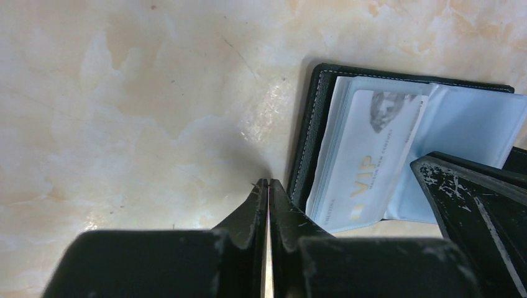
Determine where the pale VIP card lies with respect to the gripper's fingertips, reporting x, y, z in cm with camera axes x right, y down, z forward.
Answer:
(6.2, -3.7, -0.8)
